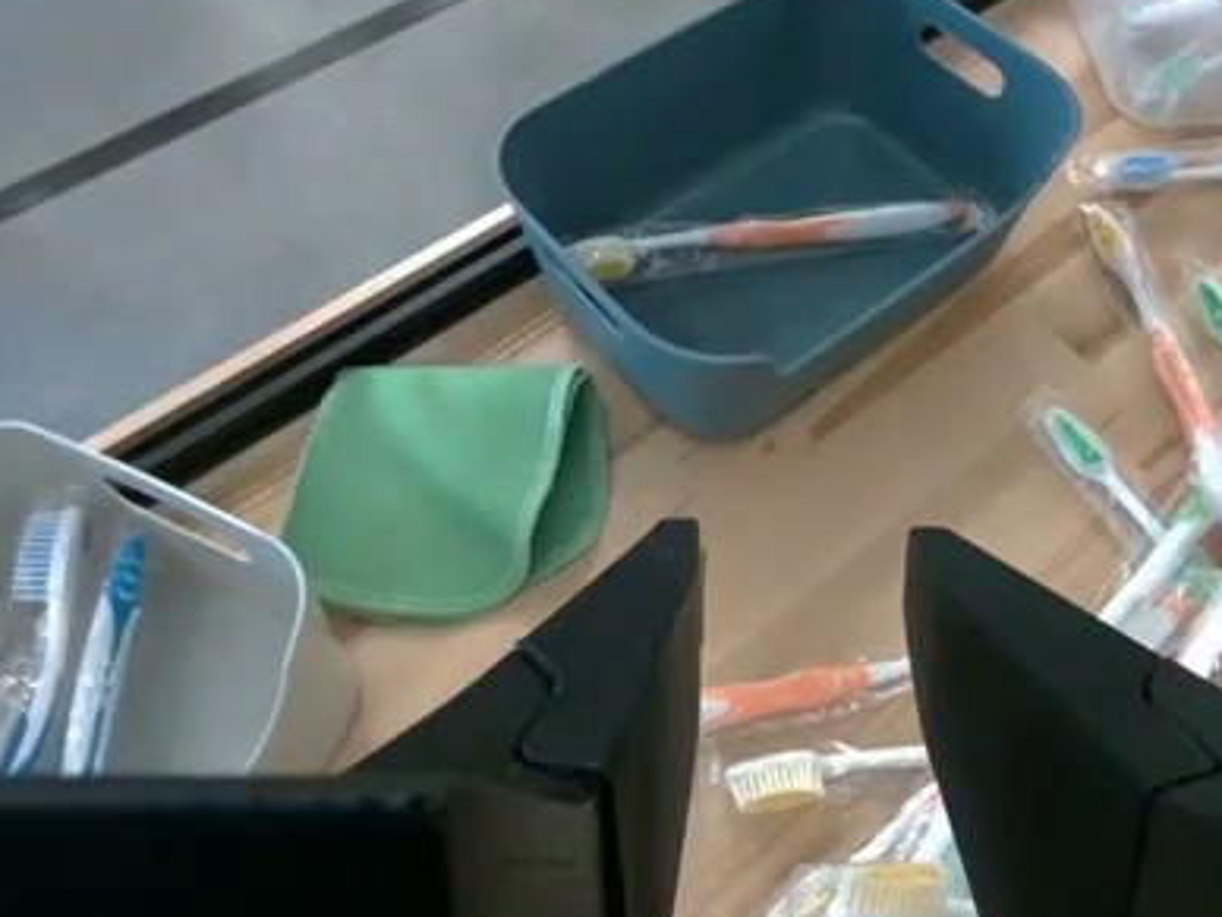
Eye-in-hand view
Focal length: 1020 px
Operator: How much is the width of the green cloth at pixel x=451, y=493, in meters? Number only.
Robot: 0.11
